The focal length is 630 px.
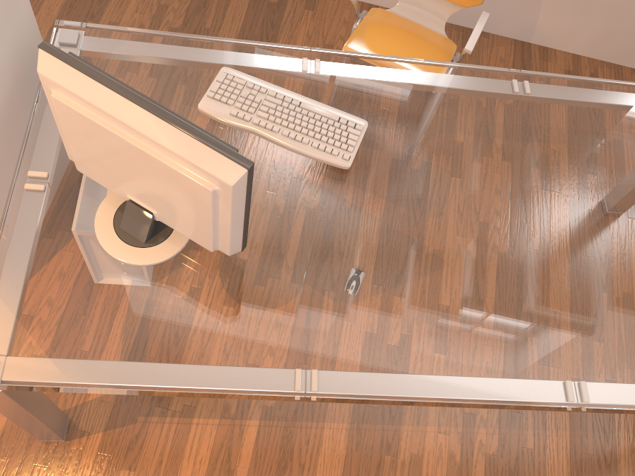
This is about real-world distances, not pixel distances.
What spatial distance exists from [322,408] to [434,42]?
146cm

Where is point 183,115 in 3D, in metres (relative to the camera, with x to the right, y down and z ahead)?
(-0.38, -0.35, 1.78)

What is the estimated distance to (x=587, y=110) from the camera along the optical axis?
2010 millimetres

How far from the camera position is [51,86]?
1329 mm

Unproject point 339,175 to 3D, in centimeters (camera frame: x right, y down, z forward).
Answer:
(6, -18, 176)

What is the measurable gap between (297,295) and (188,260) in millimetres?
288

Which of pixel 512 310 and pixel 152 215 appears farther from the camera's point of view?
pixel 512 310

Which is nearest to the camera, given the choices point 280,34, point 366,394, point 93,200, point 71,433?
point 366,394

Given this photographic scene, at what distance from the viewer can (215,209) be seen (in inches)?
53.4

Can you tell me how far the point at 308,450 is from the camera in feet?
7.00

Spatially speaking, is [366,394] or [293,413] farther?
[293,413]

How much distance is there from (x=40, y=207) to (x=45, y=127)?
25 cm

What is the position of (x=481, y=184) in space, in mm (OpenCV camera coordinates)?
(474, -155, 1815)

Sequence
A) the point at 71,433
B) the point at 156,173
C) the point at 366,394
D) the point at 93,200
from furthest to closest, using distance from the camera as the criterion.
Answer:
the point at 71,433, the point at 93,200, the point at 366,394, the point at 156,173

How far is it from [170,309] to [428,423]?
3.76 ft

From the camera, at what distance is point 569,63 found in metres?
3.17

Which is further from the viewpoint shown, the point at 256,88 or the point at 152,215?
the point at 256,88

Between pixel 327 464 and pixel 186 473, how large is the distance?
1.53 ft

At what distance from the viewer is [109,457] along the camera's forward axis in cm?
204

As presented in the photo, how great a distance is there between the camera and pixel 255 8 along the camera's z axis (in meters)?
3.03

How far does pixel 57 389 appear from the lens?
1418 mm

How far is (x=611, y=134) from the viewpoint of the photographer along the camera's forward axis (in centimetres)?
198

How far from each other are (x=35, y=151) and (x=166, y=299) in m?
0.55
